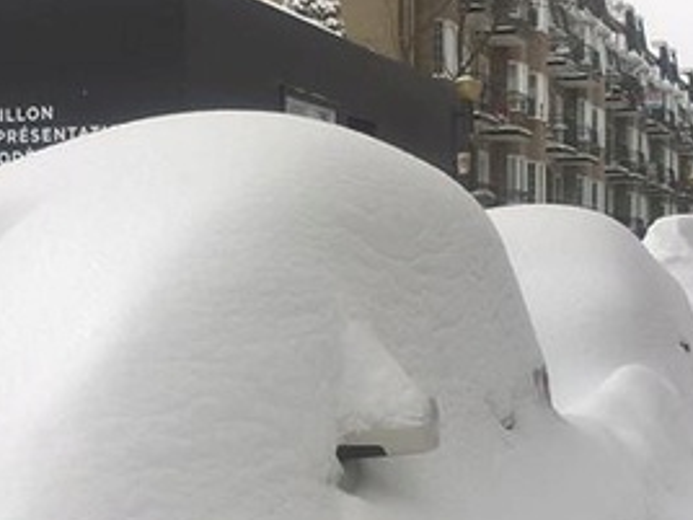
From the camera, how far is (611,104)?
80.2 m

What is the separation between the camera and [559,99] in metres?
70.7

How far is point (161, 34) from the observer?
1558cm

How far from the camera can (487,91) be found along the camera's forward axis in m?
57.1

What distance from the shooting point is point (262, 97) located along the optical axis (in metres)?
17.5

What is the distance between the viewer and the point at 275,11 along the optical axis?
17907 millimetres

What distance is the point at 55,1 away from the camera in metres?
16.0

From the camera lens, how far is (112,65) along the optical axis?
1584cm
